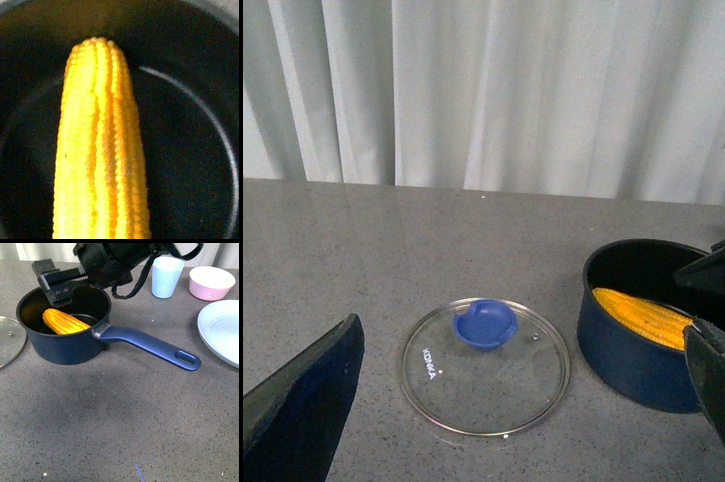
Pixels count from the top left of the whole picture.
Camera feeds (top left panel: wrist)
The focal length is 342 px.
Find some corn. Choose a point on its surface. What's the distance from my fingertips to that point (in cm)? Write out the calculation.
Where the fingertips would meet: pixel (126, 169), depth: about 10.0 cm
Corn: pixel (99, 167), depth: about 16.1 cm
Ahead = object depth - fingertip depth = 16.1 - 10.0 = 6.1 cm
Right of the fingertips: about -0.8 cm
Down from the fingertips: about 1.3 cm
Distance = sqrt(ahead^2 + right^2 + down^2) = sqrt(6.1^2 + (-0.8)^2 + 1.3^2) = 6.3 cm
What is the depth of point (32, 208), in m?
0.205
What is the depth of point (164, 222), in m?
0.198
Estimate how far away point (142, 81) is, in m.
0.220
